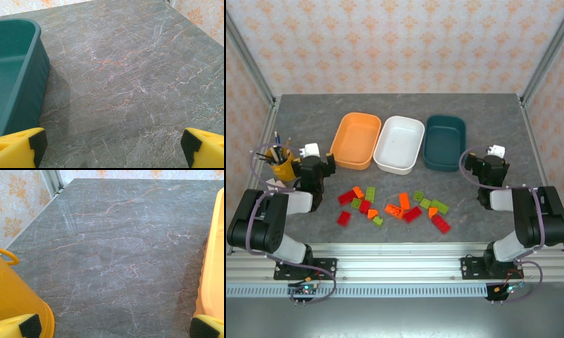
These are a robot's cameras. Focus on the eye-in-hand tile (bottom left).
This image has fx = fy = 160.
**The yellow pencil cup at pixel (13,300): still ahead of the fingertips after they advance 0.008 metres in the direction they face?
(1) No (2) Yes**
(2) Yes

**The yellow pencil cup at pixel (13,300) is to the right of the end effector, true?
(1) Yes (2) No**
(2) No

